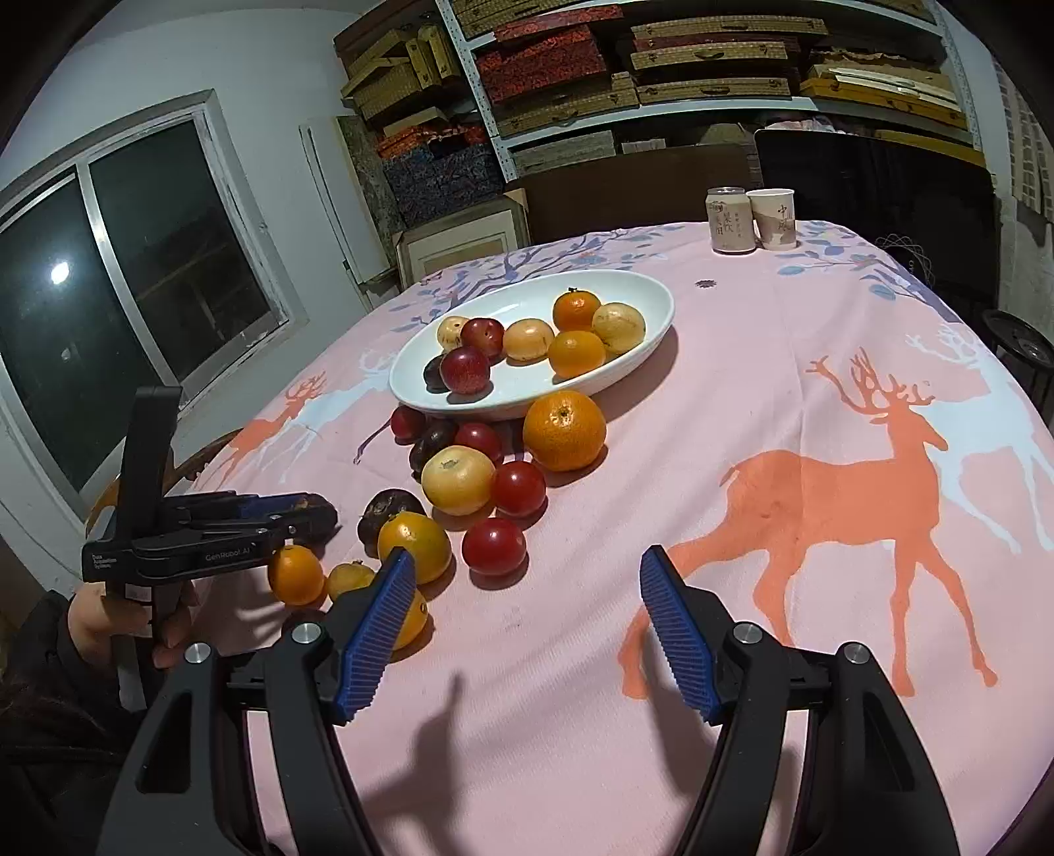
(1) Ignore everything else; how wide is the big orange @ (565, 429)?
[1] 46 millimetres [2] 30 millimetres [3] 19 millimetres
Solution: 1
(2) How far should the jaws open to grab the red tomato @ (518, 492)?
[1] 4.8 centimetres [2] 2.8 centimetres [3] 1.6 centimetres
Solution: 2
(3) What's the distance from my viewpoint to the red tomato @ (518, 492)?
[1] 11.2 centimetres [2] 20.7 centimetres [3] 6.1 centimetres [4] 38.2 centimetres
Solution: 2
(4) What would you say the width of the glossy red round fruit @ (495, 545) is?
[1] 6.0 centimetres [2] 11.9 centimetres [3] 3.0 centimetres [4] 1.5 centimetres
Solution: 3
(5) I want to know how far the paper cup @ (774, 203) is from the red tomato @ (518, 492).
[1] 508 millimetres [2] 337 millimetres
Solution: 1
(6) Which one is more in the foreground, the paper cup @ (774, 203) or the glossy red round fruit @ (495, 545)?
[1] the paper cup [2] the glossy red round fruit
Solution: 2
